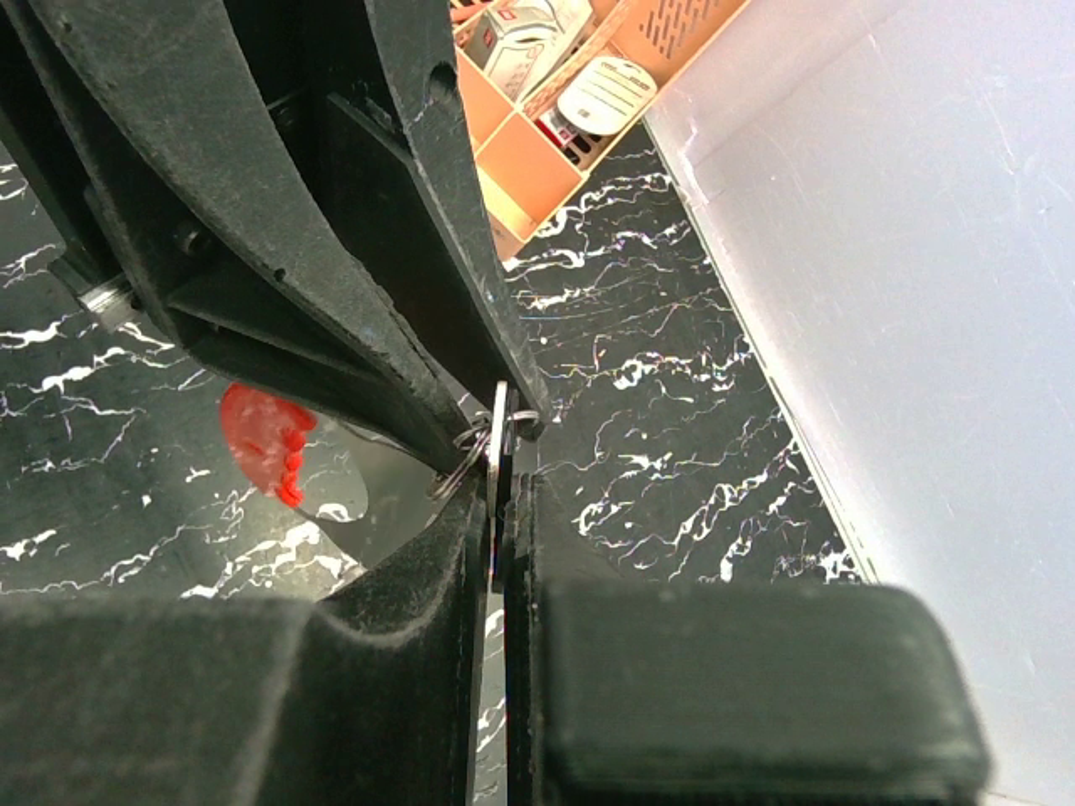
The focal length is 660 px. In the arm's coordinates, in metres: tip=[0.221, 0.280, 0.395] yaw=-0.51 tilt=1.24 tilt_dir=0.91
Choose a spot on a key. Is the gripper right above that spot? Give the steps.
Key: at (499, 462)
Spot straight below the gripper: (289, 587)
Error right in the image ≈ -0.007 m, ignoring height (the point only appears right of the landing spot because of the viewpoint)
Error up in the image ≈ 0.001 m
Image right, in the arm's axes = (cos(yaw), sin(yaw)) = (cos(-0.51), sin(-0.51)) = (0.873, -0.488)
Image up, in the arm's axes = (-sin(yaw), cos(yaw)) = (0.488, 0.873)
Move = error right × image right + error up × image up = -0.007 × (0.873, -0.488) + 0.001 × (0.488, 0.873) = (-0.006, 0.004) m
Target = tip + move = (0.221, 0.280) + (-0.006, 0.004) = (0.215, 0.284) m
Distance to move = √((-0.006)² + 0.004²) = 0.007 m
Lined up (within 0.02 m)? 0.007 < 0.02, so yes
